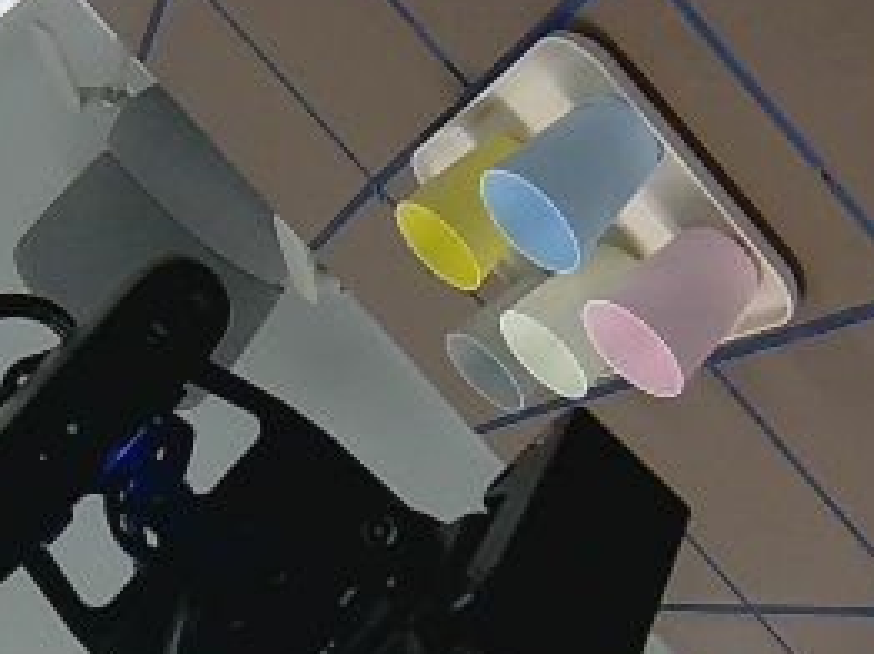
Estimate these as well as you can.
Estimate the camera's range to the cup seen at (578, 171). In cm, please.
Its depth is about 88 centimeters.
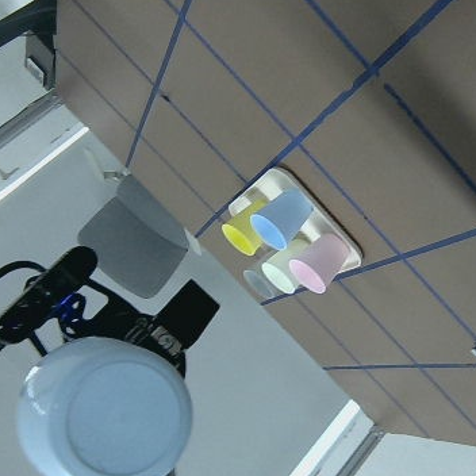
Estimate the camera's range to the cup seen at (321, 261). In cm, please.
Its depth is about 103 centimeters.
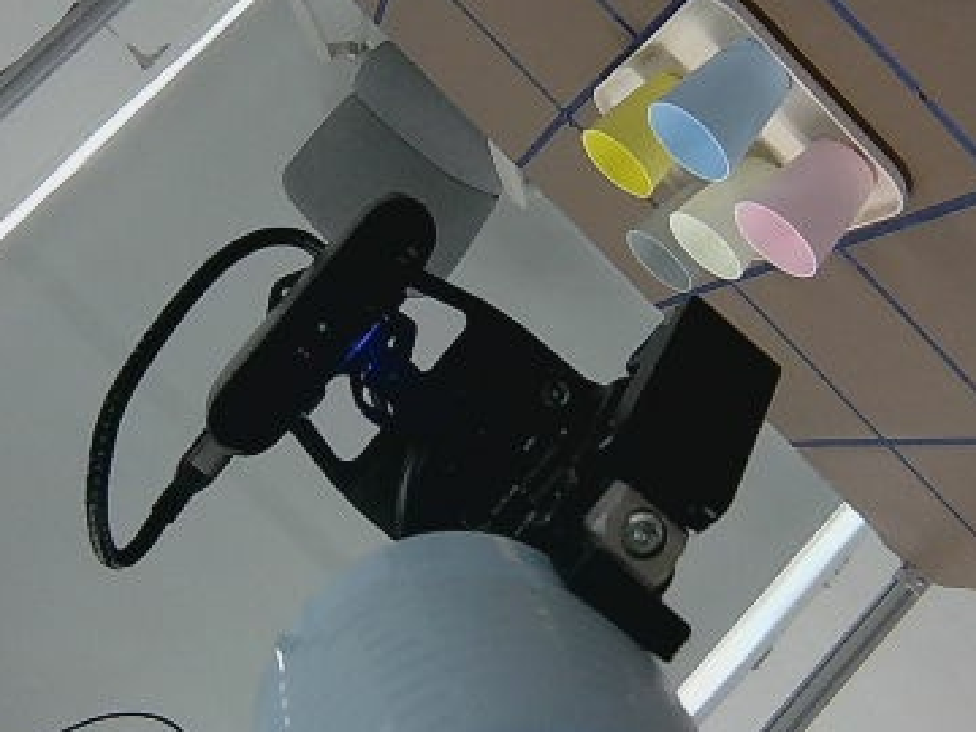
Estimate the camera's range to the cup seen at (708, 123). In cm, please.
Its depth is about 89 centimeters.
